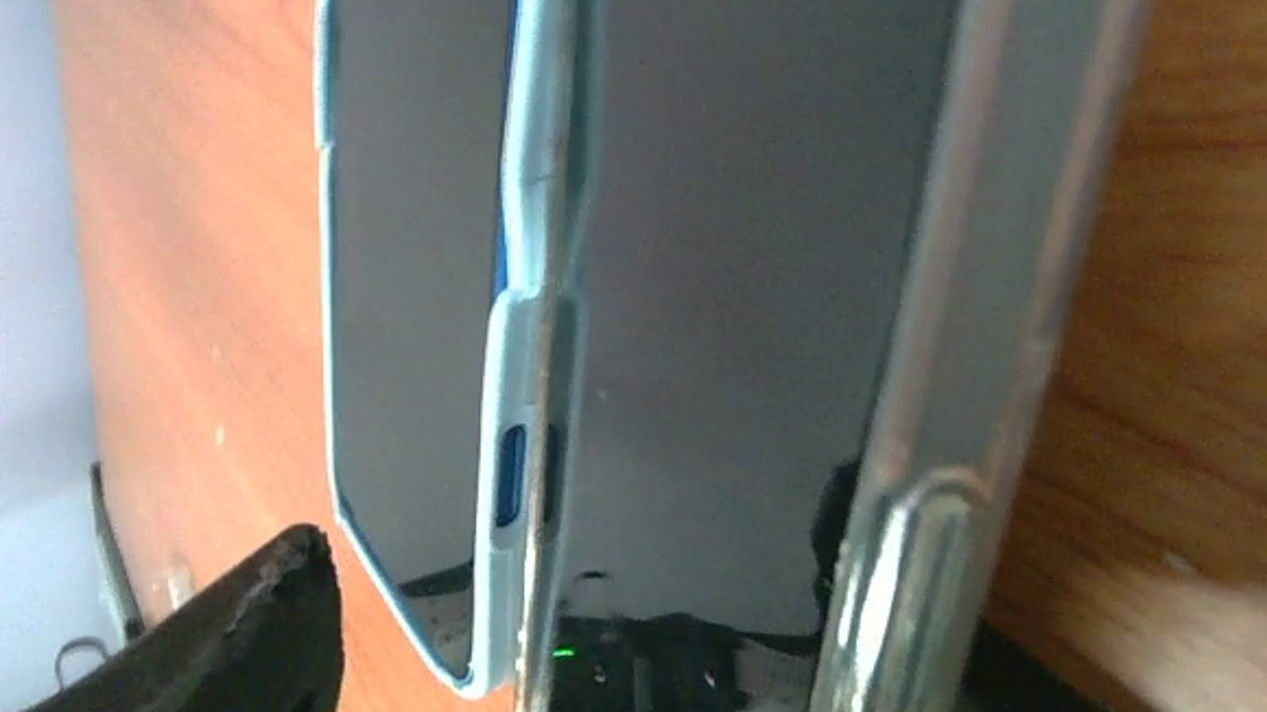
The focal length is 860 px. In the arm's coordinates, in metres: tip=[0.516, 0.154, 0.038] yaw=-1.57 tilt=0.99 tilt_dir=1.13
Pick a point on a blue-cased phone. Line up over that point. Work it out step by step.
Blue-cased phone: pixel (418, 247)
Where the gripper would land: (665, 527)
Error right in the picture ≈ -0.060 m
Error up in the picture ≈ 0.029 m
Picture right, in the arm's axes = (cos(yaw), sin(yaw)) = (cos(-1.57), sin(-1.57)) = (0.001, -1.000)
Picture up, in the arm's axes = (-sin(yaw), cos(yaw)) = (1.000, 0.001)
Move = error right * picture right + error up * picture up = -0.060 * (0.001, -1.000) + 0.029 * (1.000, 0.001) = (0.029, 0.060) m
Goal = tip + move = (0.516, 0.154) + (0.029, 0.060) = (0.545, 0.214) m
Length of the move = sqrt(0.029^2 + 0.060^2) = 0.067 m
Lined up before the move (within 0.02 m)? 0.067 >= 0.02, so no
